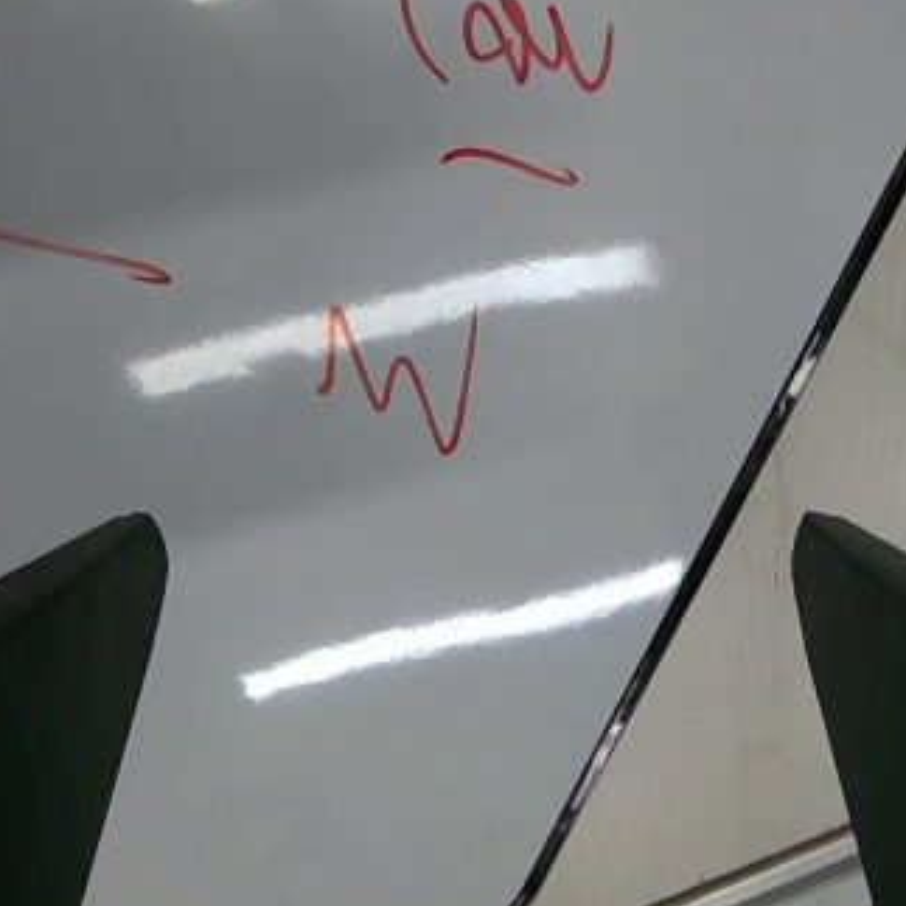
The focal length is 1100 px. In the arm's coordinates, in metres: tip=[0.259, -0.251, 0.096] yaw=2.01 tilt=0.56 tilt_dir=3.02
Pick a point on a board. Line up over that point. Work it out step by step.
Board: pixel (332, 147)
Going straight down, the gripper lands at: (348, 333)
Gap right in the picture ≈ -0.001 m
Gap up in the picture ≈ 0.038 m
Picture right, in the arm's axes = (cos(yaw), sin(yaw)) = (cos(2.01), sin(2.01)) = (-0.425, 0.905)
Picture up, in the arm's axes = (-sin(yaw), cos(yaw)) = (-0.905, -0.425)
Move = gap right × picture right + gap up × picture up = -0.001 × (-0.425, 0.905) + 0.038 × (-0.905, -0.425) = (-0.034, -0.017) m
Goal = tip + move = (0.259, -0.251) + (-0.034, -0.017) = (0.225, -0.268) m
Distance to move = √((-0.034)² + (-0.017)²) = 0.038 m
Lined up to begin with (within 0.02 m)? 0.038 ≥ 0.02, so no
